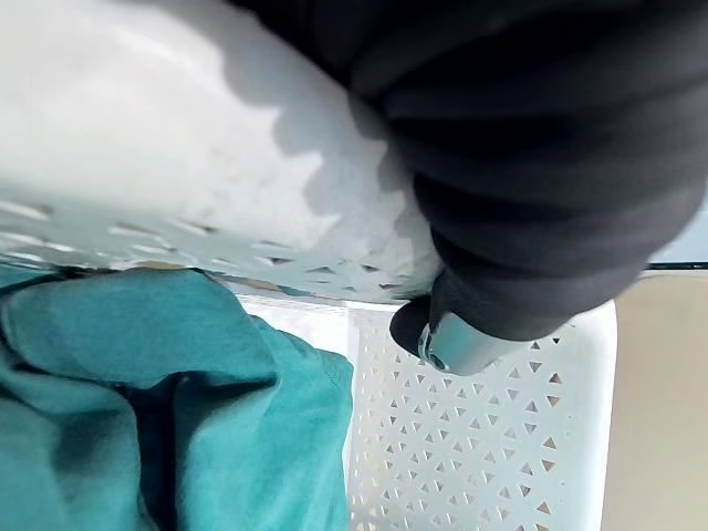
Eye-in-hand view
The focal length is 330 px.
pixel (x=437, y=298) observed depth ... 0.093 m
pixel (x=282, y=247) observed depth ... 0.069 m
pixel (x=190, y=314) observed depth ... 0.099 m
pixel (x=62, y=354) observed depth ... 0.086 m
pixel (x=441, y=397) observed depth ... 0.189 m
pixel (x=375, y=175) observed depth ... 0.062 m
